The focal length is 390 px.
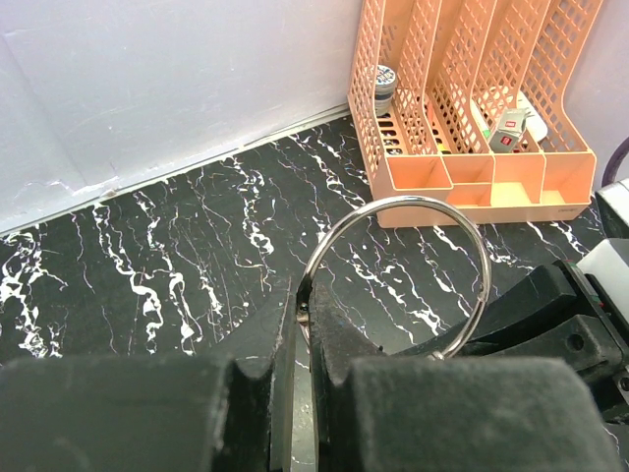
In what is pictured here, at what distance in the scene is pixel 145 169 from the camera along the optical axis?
60.9cm

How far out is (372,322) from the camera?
50.0 centimetres

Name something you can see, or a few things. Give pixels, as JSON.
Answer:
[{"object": "orange mesh organiser", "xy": [511, 181]}, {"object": "thin silver wire keyring", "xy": [413, 200]}]

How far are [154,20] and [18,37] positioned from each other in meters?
0.15

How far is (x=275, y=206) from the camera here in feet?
1.95

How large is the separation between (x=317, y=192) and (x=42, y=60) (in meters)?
0.39

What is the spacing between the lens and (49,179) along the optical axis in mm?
542

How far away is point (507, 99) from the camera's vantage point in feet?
2.14

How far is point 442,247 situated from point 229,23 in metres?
0.44

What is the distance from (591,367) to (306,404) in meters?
0.33

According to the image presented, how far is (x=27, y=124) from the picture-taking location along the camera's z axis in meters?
0.48

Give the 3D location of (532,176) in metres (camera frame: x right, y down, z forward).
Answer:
(0.345, -0.095, 0.587)

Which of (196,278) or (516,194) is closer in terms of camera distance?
(196,278)

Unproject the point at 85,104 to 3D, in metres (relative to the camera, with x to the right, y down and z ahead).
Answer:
(-0.290, -0.174, 0.497)

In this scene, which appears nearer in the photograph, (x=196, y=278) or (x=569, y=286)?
(x=569, y=286)

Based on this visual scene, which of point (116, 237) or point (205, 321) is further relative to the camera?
point (116, 237)

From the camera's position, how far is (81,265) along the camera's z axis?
51.8 cm

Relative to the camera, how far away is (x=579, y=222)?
2.012 ft
